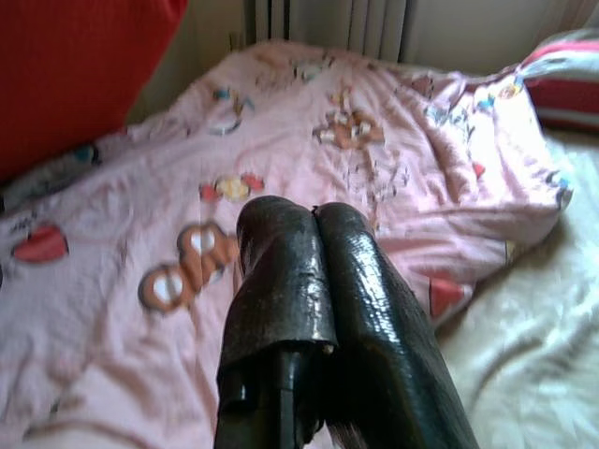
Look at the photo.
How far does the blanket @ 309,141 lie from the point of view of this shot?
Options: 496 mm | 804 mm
804 mm
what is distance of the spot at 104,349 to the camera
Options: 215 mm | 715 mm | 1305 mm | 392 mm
392 mm
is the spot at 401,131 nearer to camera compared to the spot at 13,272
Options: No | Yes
No
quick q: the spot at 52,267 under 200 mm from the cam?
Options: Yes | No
No
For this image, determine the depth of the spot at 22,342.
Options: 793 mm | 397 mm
397 mm
